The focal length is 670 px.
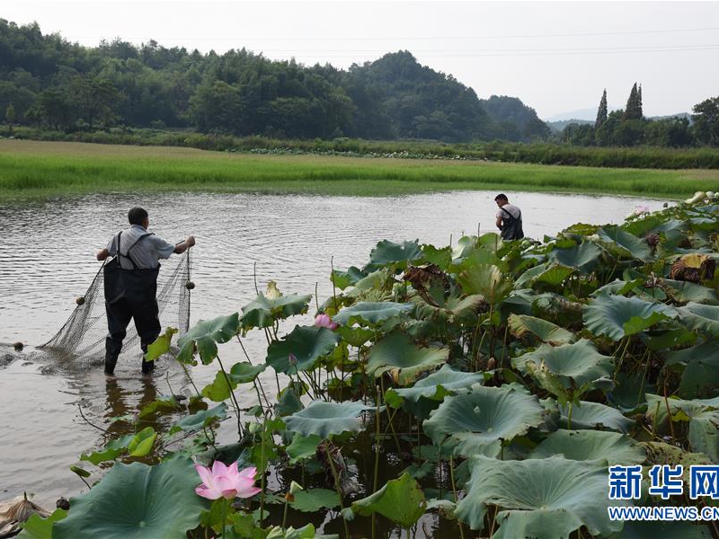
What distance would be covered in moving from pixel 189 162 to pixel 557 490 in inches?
1265

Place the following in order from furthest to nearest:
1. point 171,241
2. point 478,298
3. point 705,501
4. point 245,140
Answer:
point 245,140 > point 171,241 > point 478,298 > point 705,501

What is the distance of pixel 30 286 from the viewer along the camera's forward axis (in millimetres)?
8790

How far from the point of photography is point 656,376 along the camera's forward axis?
395cm

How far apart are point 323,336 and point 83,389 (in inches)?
115

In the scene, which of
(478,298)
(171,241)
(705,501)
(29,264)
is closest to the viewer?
(705,501)

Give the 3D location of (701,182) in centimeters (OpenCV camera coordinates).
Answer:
(1348, -342, 2672)

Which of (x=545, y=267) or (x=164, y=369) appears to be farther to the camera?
(x=164, y=369)

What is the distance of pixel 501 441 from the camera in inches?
96.0

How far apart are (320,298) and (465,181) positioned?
75.3 ft

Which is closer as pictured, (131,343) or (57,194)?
(131,343)

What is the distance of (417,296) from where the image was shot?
408 cm

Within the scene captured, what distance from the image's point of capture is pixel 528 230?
16.0 m

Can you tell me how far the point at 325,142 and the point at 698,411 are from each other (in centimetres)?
6752

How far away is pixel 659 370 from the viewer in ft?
12.6

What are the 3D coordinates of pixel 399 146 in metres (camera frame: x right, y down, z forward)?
(3.86, -11.86, 64.85)

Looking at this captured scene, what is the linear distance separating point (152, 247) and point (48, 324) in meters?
2.22

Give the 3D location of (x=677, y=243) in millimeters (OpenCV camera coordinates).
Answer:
(2433, -196, 5187)

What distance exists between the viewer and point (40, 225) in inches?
551

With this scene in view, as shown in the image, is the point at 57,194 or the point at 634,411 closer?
the point at 634,411

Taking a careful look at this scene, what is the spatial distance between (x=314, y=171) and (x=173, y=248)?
24.5 meters

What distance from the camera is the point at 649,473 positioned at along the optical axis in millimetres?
2327

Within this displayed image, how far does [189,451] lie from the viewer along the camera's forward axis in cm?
356
